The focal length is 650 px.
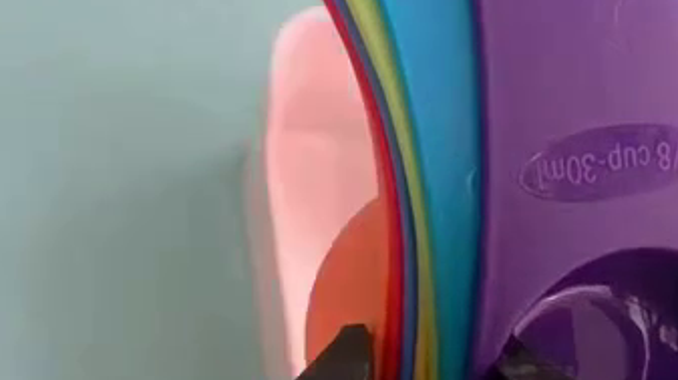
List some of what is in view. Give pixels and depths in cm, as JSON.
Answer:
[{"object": "purple handle", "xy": [582, 95], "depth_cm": 9.3}, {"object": "measuring cups", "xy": [620, 314], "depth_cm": 10.8}]

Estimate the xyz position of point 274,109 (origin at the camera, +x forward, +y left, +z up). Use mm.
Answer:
(222, 21, 26)

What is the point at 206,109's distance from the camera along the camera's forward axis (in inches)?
11.09

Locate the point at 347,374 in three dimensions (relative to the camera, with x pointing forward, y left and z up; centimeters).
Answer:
(8.4, -0.1, -2.4)

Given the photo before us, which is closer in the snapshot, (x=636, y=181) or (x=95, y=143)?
(x=636, y=181)

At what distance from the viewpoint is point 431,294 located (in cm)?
9.1

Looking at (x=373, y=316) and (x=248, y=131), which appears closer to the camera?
(x=373, y=316)

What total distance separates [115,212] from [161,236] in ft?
0.062

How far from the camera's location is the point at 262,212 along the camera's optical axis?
0.772 feet

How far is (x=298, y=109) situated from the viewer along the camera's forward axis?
24.6 centimetres

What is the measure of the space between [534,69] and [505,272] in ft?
0.093

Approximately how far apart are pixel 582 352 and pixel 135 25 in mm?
236

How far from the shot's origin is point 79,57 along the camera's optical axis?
10.65 inches

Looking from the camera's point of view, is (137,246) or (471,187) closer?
(471,187)

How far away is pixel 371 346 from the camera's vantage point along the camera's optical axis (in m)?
0.096

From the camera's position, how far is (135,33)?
28.3cm

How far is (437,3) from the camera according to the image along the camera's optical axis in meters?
0.090
